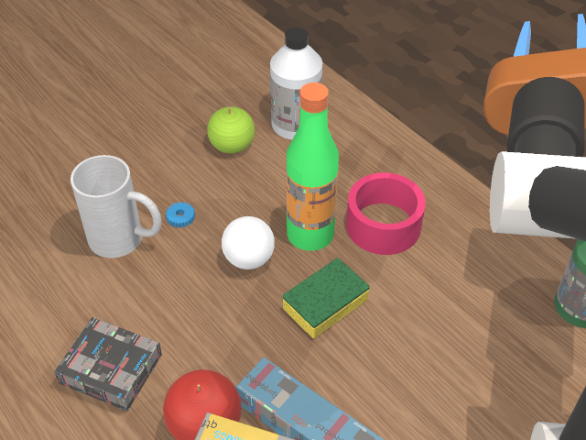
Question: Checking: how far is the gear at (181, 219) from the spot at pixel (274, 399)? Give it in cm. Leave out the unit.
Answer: 29.8

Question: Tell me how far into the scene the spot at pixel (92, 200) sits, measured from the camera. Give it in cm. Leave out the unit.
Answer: 97.3

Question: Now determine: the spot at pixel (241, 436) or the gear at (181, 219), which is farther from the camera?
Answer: gear at (181, 219)

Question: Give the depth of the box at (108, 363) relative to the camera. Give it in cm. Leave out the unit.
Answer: 92.3

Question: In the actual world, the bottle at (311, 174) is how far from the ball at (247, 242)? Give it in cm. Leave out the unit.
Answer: 11.3

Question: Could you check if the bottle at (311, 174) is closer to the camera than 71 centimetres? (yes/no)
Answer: No

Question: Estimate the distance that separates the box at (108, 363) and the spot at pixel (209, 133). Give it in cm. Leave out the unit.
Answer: 36.1

